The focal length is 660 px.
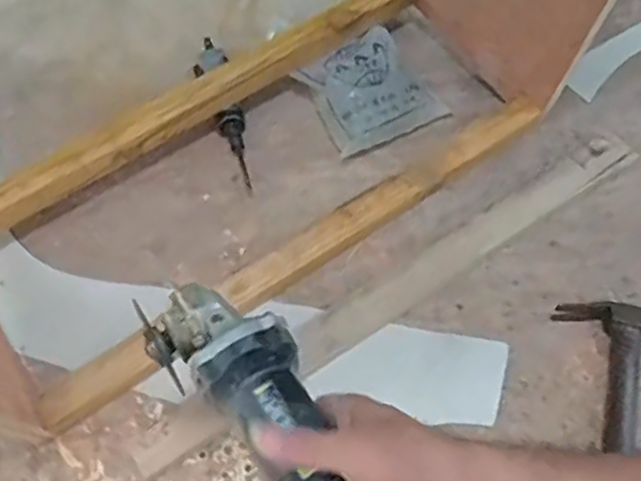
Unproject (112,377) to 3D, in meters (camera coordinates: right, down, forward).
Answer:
(-0.220, 0.146, 0.694)

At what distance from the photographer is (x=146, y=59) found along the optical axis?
3.112 feet

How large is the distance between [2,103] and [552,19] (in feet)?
2.43

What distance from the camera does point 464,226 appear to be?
2.664 feet

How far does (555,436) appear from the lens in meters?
0.69

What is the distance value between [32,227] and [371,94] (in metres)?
0.47

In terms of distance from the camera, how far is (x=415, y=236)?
0.81m

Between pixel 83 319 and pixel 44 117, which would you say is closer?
pixel 83 319

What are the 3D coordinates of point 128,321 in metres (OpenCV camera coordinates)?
(-0.225, 0.095, 0.770)

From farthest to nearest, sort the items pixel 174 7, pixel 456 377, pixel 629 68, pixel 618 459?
1. pixel 174 7
2. pixel 629 68
3. pixel 456 377
4. pixel 618 459

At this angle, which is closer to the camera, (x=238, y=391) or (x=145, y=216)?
(x=238, y=391)

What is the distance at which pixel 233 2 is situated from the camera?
1.02 metres

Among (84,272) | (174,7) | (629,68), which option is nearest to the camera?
(84,272)

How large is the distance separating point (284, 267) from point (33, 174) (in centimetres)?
32.5

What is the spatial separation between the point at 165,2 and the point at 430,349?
0.67 metres

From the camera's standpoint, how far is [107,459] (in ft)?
2.28

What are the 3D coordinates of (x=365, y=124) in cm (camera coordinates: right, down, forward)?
(5.8, -15.0, 84.7)

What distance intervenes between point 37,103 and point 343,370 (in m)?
0.58

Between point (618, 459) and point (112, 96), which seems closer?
point (618, 459)

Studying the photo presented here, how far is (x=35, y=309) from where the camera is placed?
78.9 cm

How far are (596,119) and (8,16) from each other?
0.88 metres

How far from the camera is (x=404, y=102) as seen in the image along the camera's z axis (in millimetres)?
873

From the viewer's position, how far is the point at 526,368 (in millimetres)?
722
